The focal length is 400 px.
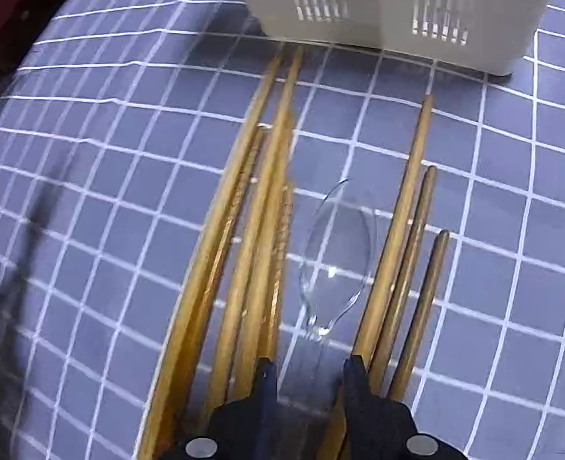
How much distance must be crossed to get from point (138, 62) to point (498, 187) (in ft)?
0.682

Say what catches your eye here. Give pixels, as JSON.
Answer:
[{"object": "clear plastic spoon", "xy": [337, 263]}]

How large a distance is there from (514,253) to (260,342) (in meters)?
0.108

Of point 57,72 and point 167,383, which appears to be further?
point 57,72

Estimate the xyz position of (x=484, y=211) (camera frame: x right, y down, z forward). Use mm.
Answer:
(82, -9, 149)

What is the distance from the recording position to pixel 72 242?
0.191 meters

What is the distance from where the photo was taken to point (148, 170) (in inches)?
7.54

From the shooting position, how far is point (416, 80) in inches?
6.83

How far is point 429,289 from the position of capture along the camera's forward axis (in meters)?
0.145

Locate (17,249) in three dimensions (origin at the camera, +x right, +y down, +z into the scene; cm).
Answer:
(-16.0, 0.7, 20.2)

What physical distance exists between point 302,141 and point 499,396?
0.135 metres

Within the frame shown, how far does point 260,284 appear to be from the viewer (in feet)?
0.513

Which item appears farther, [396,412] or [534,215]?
[534,215]

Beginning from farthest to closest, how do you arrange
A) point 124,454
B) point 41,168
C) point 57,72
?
point 57,72 → point 41,168 → point 124,454

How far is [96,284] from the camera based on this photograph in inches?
7.07

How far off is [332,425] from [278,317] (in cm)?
4.7

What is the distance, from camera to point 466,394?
13.0 centimetres

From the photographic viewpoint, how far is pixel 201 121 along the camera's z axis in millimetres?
193
